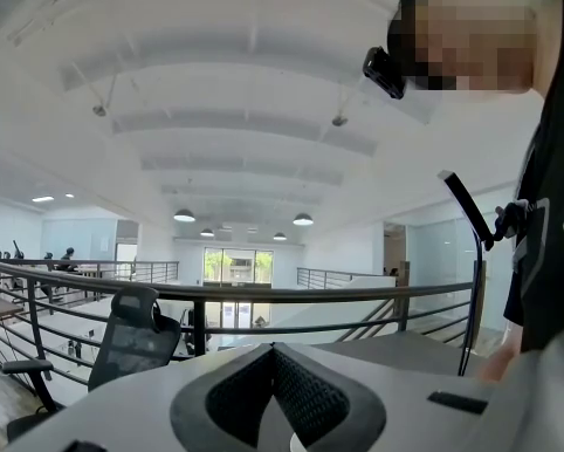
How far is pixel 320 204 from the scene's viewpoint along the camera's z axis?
6762 mm

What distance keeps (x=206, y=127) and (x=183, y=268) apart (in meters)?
6.065

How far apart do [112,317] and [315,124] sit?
13.582ft

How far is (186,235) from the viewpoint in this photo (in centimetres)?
711.2

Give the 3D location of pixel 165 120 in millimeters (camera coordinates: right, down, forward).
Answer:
(-2341, -2282, 3058)

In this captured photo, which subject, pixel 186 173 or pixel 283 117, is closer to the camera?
pixel 283 117

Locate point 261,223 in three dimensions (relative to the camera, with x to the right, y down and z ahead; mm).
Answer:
(-889, -138, 7693)

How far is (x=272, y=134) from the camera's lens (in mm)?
3558

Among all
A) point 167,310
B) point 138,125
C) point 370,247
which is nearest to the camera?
point 138,125

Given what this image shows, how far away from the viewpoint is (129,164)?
3661mm

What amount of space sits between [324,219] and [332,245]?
3.245ft

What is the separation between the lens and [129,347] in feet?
1.583

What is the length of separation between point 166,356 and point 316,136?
13.727ft

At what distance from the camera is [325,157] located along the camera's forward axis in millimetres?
4503

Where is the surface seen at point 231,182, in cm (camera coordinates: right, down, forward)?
(-165.2, -147.1, 569.1)

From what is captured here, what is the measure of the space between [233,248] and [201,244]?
4.697 feet

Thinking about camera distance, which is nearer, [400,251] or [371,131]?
[371,131]

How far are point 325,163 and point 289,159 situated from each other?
0.988m

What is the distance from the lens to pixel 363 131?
3460 millimetres

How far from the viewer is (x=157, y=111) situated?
9.342ft

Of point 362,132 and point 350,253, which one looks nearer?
point 362,132

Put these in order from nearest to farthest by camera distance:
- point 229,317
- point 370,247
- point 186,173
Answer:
point 370,247 → point 186,173 → point 229,317

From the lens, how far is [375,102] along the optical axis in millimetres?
2552
